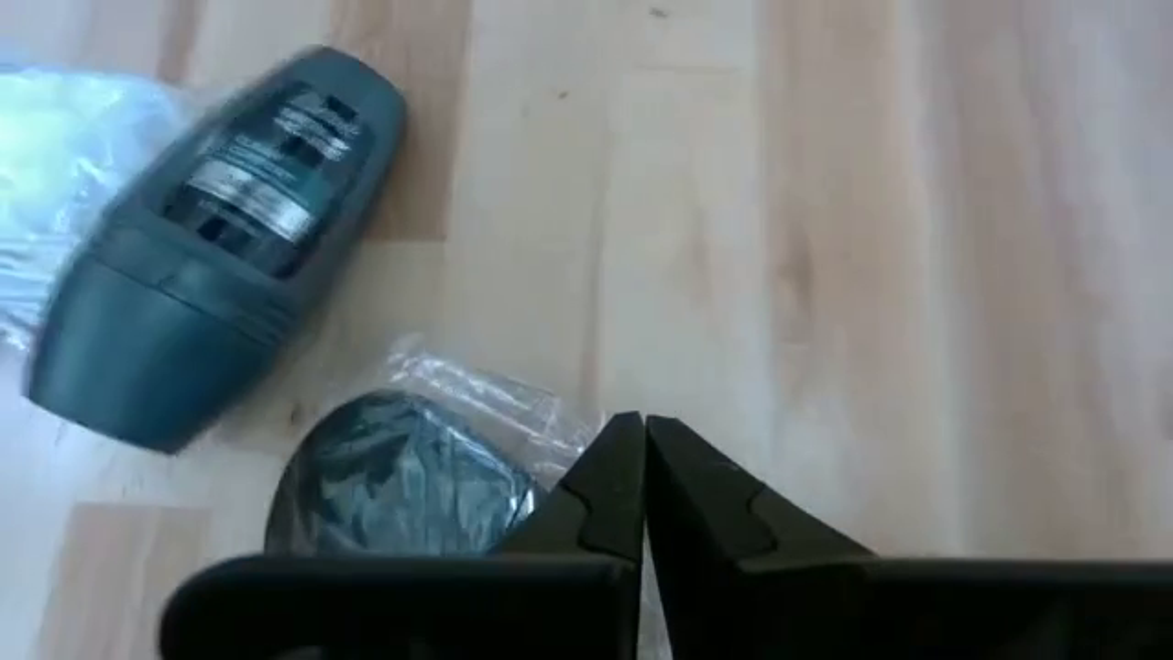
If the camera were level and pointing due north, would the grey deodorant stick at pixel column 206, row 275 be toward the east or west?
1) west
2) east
1)

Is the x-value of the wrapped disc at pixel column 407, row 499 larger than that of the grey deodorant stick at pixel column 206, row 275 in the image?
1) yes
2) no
1)

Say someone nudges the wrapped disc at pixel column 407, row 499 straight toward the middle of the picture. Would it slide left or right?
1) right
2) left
1)

